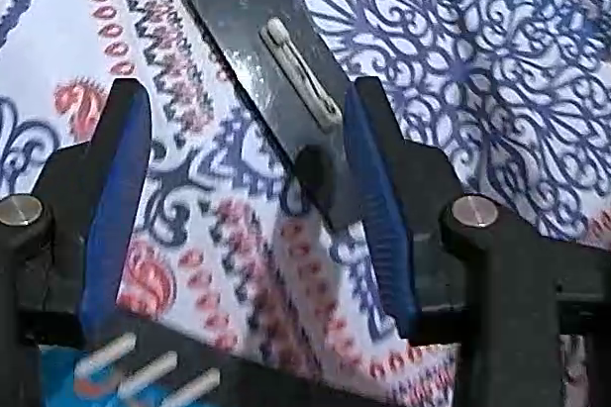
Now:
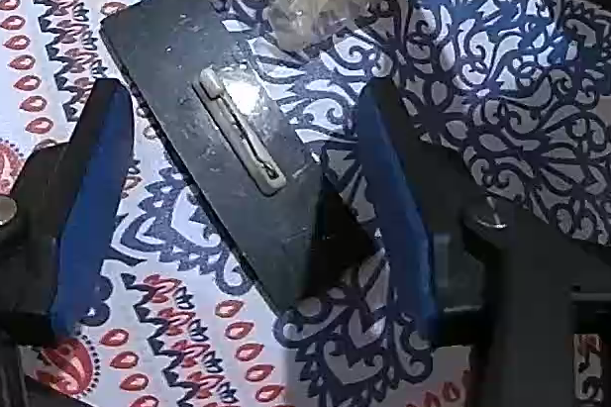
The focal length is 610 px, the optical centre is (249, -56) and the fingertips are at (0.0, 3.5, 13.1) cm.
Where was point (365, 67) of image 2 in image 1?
[403, 25]
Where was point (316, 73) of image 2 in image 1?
[362, 28]
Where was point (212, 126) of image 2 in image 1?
[277, 69]
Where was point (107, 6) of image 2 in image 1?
out of view
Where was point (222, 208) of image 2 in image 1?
[286, 140]
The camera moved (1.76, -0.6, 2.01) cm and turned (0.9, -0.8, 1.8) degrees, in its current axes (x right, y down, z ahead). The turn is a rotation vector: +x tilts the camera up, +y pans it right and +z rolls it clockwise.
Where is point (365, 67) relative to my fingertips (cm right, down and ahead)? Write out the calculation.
In image 1: (403, 25)
Lens distortion: small
Corrected for the turn = (403, 25) rotated by (-0.9, 0.8, -1.8) degrees = (415, 30)
Shift in x = 415 - 365 = 50 px
Pixels from centre = 415 - 249 = 166 px
Depth = (focal length * move right - pixels from centre * move ahead) / shift = (610 * 1.76 - 166 * 2.01) / 50 = (1073.6 - 333.66) / 50 = 739.94 / 50 = 14.8 cm
Right of the camera ≈ 2.9 cm
Down from the camera ≈ 3.1 cm
Offset = (right, down, depth) - fingertips = (2.9, 3.1, 14.8) - (0.0, 3.5, 13.1) = (2.9, -0.4, 1.7) cm
If I closed now, would that point be between the fingertips? no
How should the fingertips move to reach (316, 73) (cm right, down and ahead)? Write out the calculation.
In image 1: (362, 28)
Lens distortion: small
Corrected for the turn = (362, 28) rotated by (-0.9, 0.8, -1.8) degrees = (374, 34)
Shift in x = 374 - 316 = 58 px
Pixels from centre = 374 - 249 = 125 px
Depth = (focal length * move right - pixels from centre * move ahead) / shift = (610 * 1.76 - 125 * 2.01) / 58 = (1073.6 - 251.25) / 58 = 822.35 / 58 = 14.2 cm
Right of the camera = (x - centre x) * depth / focal length = (316 - 249) * 14.2 / 610 = 1.6 cm
Down from the camera = (y - centre y) * depth / focal length = (73 - (-56)) * 14.2 / 610 = 3.0 cm
Offset = (right, down, depth) - fingertips = (1.6, 3.0, 14.2) - (0.0, 3.5, 13.1) = (1.6, -0.5, 1.1) cm
If I closed now, would that point be between the fingertips? maybe
